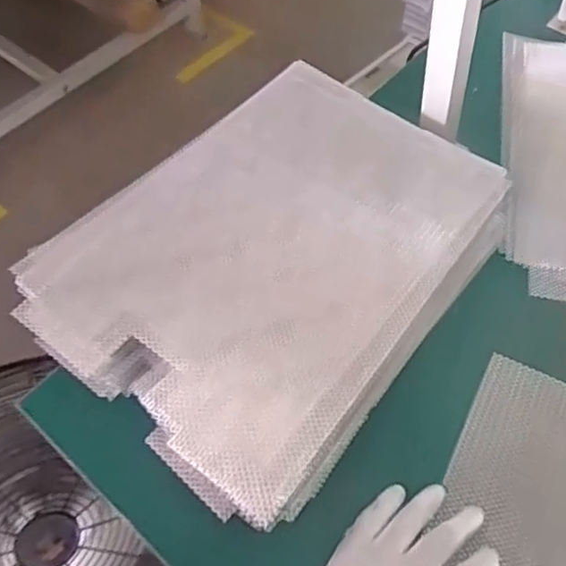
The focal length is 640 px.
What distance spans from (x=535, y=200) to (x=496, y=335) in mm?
146

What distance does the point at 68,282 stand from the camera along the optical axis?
1.735 feet

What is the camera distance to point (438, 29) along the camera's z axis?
51.4cm

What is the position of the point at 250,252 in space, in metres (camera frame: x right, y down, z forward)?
(-0.025, -0.026, 0.531)

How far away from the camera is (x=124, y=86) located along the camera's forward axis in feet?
5.808

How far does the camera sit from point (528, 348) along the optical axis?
1.851 ft

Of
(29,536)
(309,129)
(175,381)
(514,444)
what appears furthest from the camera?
(29,536)

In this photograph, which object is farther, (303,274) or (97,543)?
(97,543)

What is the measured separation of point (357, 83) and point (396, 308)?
76.5cm

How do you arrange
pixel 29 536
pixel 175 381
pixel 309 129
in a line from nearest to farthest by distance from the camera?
pixel 175 381, pixel 309 129, pixel 29 536

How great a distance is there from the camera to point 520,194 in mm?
616

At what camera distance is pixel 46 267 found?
54.2cm

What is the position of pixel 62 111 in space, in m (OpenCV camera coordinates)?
(-0.569, -0.452, 1.714)

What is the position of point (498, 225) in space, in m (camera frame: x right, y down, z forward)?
(0.211, -0.056, 0.609)

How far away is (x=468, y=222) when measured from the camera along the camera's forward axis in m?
0.528

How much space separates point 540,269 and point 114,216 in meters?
0.387

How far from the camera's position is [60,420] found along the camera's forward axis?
0.558 metres

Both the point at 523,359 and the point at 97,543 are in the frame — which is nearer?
the point at 523,359

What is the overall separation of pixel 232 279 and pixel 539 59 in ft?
1.523

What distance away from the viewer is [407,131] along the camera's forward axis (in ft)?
1.897

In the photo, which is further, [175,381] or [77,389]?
[77,389]

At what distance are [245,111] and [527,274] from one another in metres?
0.309

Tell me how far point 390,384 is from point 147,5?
1.503 meters
